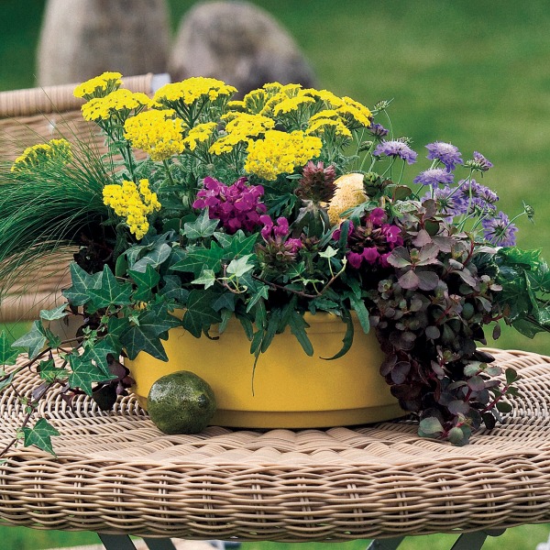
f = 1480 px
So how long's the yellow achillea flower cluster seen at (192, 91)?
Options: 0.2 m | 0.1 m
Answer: 0.1 m
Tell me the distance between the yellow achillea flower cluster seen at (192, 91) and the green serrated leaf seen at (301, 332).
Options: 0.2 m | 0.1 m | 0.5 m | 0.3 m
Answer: 0.3 m
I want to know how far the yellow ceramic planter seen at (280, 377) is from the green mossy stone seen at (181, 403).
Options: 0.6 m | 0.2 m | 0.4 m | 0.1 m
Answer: 0.1 m
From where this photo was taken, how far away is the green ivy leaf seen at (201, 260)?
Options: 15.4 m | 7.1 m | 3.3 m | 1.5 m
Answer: 1.5 m
